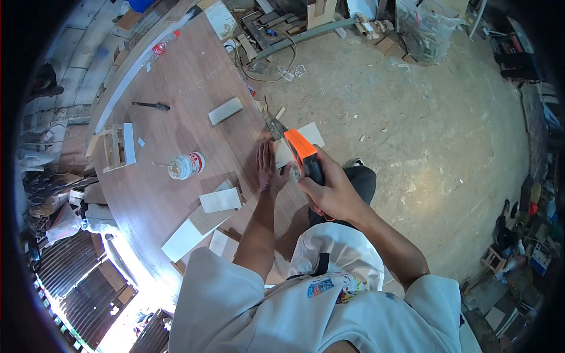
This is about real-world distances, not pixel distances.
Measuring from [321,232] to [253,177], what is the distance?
0.943 ft

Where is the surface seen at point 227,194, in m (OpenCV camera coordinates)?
(-0.212, 0.040, 0.570)

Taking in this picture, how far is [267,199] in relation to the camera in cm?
53.1

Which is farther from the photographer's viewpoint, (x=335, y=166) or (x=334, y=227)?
(x=334, y=227)

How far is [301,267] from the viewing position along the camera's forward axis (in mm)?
437

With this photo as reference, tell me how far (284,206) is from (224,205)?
20.4 cm

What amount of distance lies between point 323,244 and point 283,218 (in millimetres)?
214

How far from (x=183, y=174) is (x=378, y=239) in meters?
0.55

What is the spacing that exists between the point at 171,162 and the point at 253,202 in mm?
316

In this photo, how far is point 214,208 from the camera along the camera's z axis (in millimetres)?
591

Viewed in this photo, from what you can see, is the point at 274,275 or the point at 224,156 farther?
the point at 274,275

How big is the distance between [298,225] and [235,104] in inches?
18.79

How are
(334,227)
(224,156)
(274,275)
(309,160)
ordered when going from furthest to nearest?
1. (274,275)
2. (224,156)
3. (334,227)
4. (309,160)

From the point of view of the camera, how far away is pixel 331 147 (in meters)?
1.32

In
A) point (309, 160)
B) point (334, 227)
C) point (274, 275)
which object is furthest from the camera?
point (274, 275)

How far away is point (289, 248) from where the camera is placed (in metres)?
0.68

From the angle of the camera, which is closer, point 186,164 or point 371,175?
point 186,164

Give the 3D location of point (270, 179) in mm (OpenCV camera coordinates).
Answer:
(-67, -10, 560)

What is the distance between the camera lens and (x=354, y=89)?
117.0 cm

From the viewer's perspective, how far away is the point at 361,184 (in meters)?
0.72

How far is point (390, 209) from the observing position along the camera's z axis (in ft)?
4.71

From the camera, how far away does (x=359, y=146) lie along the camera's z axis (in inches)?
50.88

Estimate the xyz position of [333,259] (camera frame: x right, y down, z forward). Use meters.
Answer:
(0.106, 0.197, 0.428)
